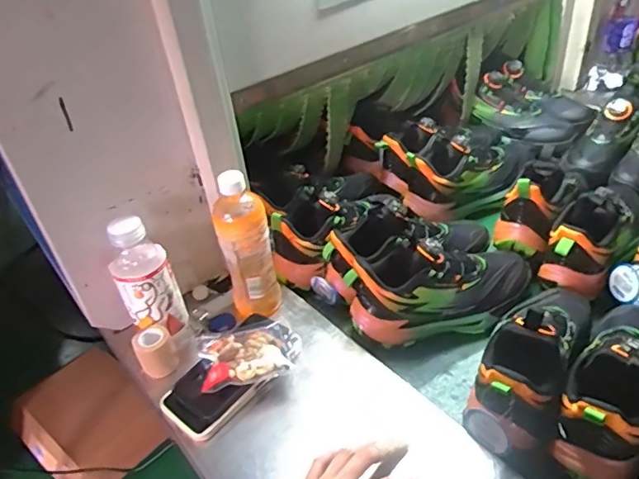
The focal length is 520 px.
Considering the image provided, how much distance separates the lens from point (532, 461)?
0.535 metres

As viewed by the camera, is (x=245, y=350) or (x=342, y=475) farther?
(x=245, y=350)

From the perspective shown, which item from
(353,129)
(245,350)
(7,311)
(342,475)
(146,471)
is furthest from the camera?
(7,311)

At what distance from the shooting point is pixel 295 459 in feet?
1.795

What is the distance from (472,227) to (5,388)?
1.409 meters

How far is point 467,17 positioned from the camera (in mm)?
904

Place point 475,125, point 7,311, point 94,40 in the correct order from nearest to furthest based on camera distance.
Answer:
point 94,40
point 475,125
point 7,311

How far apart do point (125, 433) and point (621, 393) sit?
3.620 feet

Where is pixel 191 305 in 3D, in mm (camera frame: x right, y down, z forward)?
(-184, 95, 752)

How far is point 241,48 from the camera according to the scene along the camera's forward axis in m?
0.667

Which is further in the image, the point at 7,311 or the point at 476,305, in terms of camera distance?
the point at 7,311

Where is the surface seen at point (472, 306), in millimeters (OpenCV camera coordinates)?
(197, 87, 671)

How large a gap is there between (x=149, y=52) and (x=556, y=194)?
22.23 inches

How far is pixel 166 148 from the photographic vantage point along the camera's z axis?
2.154 ft

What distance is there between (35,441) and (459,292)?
1.200m

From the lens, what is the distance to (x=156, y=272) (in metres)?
0.618

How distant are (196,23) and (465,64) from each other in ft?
1.847

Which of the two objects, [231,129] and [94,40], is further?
[231,129]

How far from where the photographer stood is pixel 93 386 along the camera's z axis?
1.460 meters

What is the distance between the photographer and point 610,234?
0.676 meters

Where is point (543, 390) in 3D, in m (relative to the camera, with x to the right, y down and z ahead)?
(0.223, 0.150, 0.518)

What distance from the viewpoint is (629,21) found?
1115 millimetres

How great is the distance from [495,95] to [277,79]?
0.505 m
